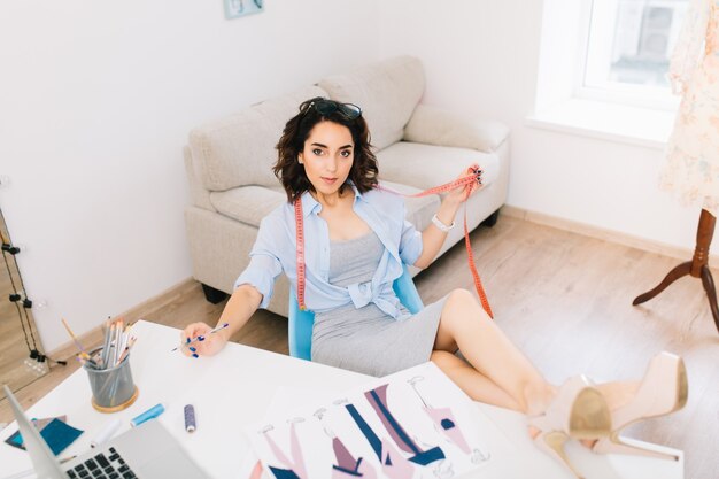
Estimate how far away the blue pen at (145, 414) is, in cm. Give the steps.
Edge pixels: (131, 425), (164, 406)
Actual size across the view ≈ 7.5 cm
Size in the image = √((164 − 131)² + (425 − 406)²) = 38 px
Focal length ≈ 690 px
Distance from the camera = focal length × actual size / size in the image = 690 × 7.5 / 38 = 136.2 cm
